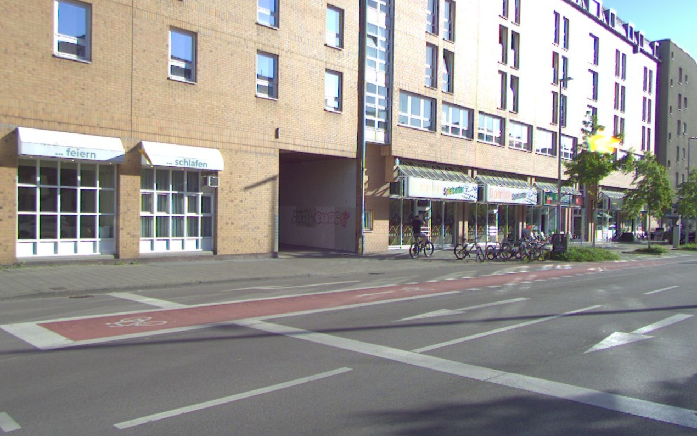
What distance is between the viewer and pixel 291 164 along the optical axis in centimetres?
2900

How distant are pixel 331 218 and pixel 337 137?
4.30 meters

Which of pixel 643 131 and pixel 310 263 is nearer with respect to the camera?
pixel 310 263

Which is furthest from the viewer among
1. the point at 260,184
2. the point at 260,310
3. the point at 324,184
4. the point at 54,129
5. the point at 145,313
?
the point at 324,184

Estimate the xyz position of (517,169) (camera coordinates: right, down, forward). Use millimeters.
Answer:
(10868, -3041, 37295)

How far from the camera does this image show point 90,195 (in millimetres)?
18409

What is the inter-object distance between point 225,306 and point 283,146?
42.8 ft

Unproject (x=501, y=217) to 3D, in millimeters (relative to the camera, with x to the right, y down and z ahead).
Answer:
(10021, -36, 37765)

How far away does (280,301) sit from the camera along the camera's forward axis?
10.8m

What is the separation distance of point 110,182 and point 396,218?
15934 millimetres

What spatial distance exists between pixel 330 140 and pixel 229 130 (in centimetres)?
550

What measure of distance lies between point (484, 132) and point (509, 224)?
6238mm

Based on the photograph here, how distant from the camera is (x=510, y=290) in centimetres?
1351

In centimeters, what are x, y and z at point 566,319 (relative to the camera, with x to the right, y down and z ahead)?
(350, 160, 940)

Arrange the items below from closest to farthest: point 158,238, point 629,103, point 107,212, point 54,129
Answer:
1. point 54,129
2. point 107,212
3. point 158,238
4. point 629,103

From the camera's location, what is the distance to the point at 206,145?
19388mm

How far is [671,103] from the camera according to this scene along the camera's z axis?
5993 centimetres

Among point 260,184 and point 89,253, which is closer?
point 89,253

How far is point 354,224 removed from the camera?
25.9m

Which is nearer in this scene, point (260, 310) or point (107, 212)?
point (260, 310)

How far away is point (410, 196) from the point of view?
3032 cm

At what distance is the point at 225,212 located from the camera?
65.7 ft

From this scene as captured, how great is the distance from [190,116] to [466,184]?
1770cm
